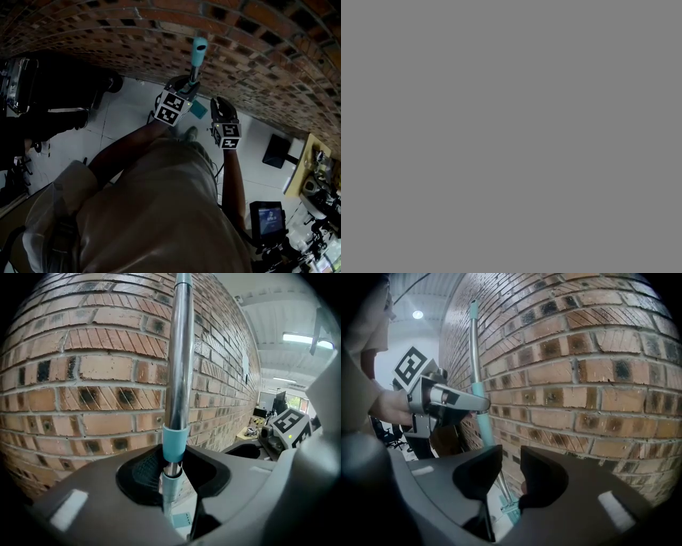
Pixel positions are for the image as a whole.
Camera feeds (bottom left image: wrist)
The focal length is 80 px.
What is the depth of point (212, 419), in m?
0.366
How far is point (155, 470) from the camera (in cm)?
8.0
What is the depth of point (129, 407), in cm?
16.7
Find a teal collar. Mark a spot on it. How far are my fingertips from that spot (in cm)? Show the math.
Where the fingertips would meet: at (177, 444), depth ≈ 11.0 cm
Teal collar: at (174, 444), depth ≈ 7.4 cm
Ahead = object depth - fingertip depth = 7.4 - 11.0 = -3.6 cm
Right of the fingertips ≈ -0.5 cm
Down from the fingertips ≈ -1.7 cm
Total distance = √(ahead² + right² + down²) = √((-3.6)² + (-0.5)² + (-1.7)²) = 4.0 cm
